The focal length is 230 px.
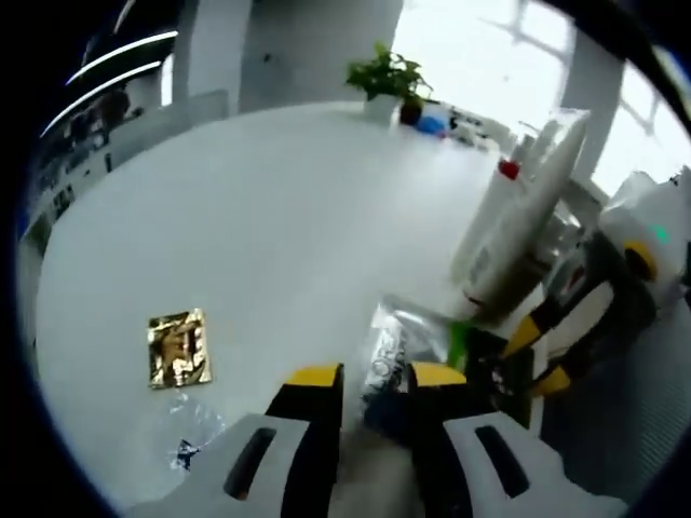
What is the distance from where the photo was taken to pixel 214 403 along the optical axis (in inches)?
4.20

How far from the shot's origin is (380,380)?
0.462ft

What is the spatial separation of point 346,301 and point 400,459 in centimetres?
12.7

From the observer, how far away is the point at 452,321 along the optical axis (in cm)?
18.4

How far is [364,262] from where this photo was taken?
21.9 cm

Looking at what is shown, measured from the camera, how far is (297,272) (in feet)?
0.648

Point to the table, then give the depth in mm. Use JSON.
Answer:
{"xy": [270, 194], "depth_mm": 284}

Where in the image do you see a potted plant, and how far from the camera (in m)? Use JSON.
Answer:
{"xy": [389, 78], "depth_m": 0.692}

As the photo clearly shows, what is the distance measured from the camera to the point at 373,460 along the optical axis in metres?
0.102

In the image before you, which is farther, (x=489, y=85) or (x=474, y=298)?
(x=489, y=85)

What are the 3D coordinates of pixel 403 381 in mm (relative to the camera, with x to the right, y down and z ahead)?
(25, 78, 140)

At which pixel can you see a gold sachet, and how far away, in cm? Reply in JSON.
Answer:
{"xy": [178, 348], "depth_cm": 12.4}

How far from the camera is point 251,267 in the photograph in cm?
19.3

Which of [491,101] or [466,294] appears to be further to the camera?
[491,101]

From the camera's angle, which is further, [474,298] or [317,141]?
[317,141]

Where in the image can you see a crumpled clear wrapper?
(189, 442)

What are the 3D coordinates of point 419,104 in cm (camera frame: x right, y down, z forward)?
(22.6, -69.5, 79.1)

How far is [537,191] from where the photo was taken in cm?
9.6

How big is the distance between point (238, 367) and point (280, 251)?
0.117 m

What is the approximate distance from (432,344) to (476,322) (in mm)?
50

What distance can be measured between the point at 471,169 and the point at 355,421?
0.612 m
